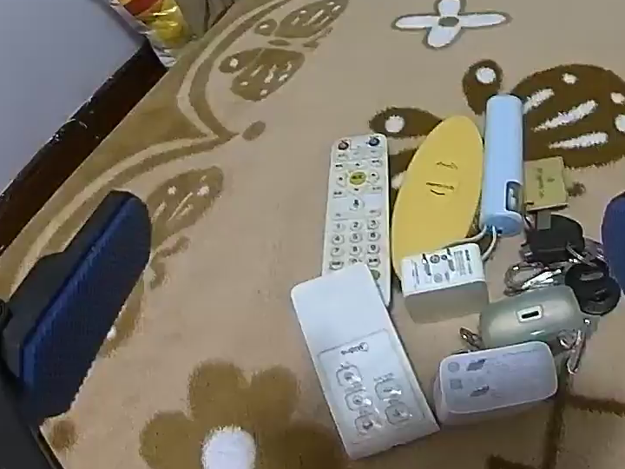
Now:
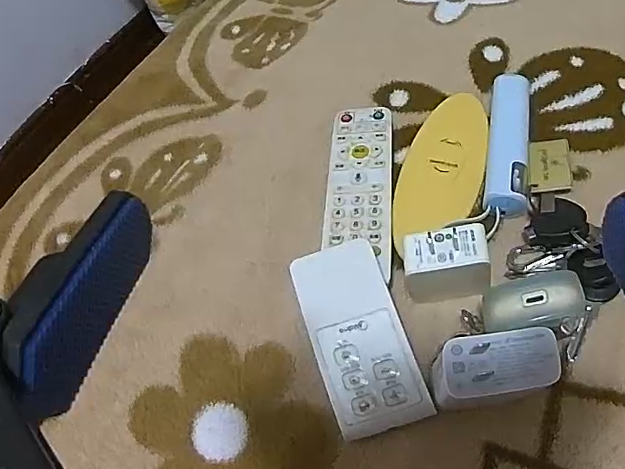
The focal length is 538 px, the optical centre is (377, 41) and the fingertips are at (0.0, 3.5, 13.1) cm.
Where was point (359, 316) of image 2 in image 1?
[361, 338]
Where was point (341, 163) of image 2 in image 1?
[339, 190]
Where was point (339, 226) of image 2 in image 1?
[339, 251]
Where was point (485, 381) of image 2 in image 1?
[483, 396]
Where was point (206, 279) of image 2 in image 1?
[212, 307]
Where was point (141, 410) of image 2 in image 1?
[152, 435]
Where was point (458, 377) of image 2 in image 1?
[456, 393]
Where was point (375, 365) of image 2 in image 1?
[377, 384]
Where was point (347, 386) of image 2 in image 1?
[351, 406]
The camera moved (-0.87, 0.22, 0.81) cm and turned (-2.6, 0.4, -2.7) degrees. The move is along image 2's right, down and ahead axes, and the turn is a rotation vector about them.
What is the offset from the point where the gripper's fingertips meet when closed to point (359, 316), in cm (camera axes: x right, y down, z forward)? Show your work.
In image 1: (361, 338)
Lens distortion: too large to triangulate
Estimated depth ≈ 25.6 cm
Right of the camera ≈ -0.9 cm
Down from the camera ≈ 14.4 cm
From the fingertips = (right, down, depth) - fingertips = (-0.9, 14.4, 25.6) - (0.0, 3.5, 13.1) = (-0.9, 10.9, 12.5) cm
Would the fingertips close on that exact spot? no
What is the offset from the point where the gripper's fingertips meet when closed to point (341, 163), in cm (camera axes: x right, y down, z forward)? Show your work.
In image 1: (339, 190)
Lens distortion: too large to triangulate
Estimated depth ≈ 35.7 cm
Right of the camera = (x - centre x) · depth / focal length = (341 - 377) · 35.7 / 538 = -2.4 cm
Down from the camera = (y - centre y) · depth / focal length = (163 - 41) · 35.7 / 538 = 8.1 cm
From the fingertips = (right, down, depth) - fingertips = (-2.4, 8.1, 35.7) - (0.0, 3.5, 13.1) = (-2.4, 4.6, 22.6) cm
Would the fingertips close on that exact spot? no
